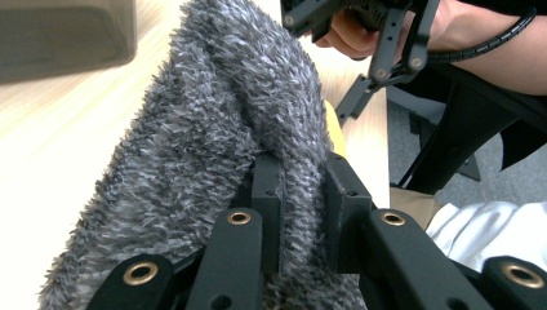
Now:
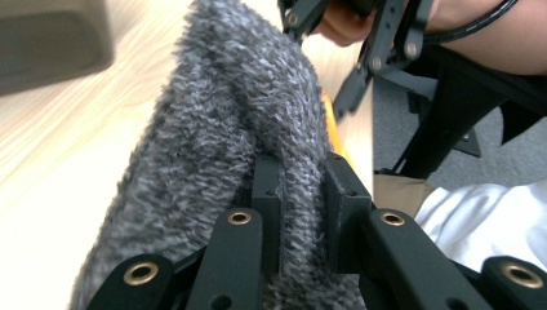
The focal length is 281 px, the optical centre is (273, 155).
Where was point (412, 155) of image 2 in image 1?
[418, 172]
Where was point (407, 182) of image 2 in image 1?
[417, 196]
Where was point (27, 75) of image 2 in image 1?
[51, 63]
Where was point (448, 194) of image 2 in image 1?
[458, 210]
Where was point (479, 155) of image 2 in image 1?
[479, 179]
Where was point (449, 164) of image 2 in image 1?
[450, 186]
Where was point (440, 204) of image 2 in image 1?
[451, 220]
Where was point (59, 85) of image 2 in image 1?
[80, 76]
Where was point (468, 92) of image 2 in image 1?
[480, 110]
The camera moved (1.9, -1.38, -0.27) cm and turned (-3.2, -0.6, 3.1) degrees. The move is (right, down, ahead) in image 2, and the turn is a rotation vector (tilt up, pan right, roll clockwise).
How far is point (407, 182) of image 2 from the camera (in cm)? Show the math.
Same point in image 1: (417, 196)
Lens distortion: small
With the camera's turn undone = (417, 196) rotated by (3.2, 0.6, -3.1) degrees = (421, 172)
Disparity in x = 421 − 407 = 14 px
Pixels from centre = 421 − 273 = 148 px
Depth = (focal length × move right − pixels from centre × move ahead) ÷ disparity = (281 × 1.9 − 148 × (-0.27)) ÷ 14 = (533.9 − (-39.96)) ÷ 14 = 573.86 ÷ 14 = 41.0 cm
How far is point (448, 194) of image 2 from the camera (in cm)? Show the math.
Same point in image 1: (458, 210)
Lens distortion: small
With the camera's turn undone = (458, 210) rotated by (3.2, 0.6, -3.1) degrees = (463, 184)
Disparity in x = 463 − 448 = 15 px
Pixels from centre = 463 − 273 = 190 px
Depth = (focal length × move right − pixels from centre × move ahead) ÷ disparity = (281 × 1.9 − 190 × (-0.27)) ÷ 15 = (533.9 − (-51.3)) ÷ 15 = 585.2 ÷ 15 = 39.0 cm
